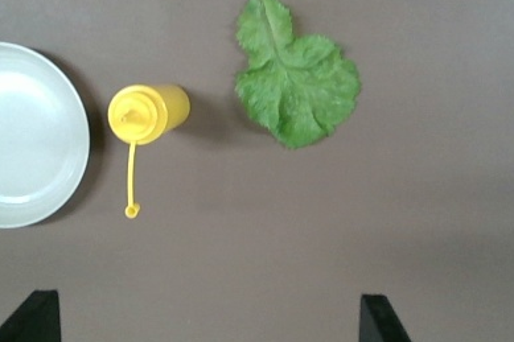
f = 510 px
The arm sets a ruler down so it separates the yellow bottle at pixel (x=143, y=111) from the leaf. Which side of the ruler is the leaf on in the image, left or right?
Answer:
right
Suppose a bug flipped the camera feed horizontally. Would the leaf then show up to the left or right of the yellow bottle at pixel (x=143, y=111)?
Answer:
left
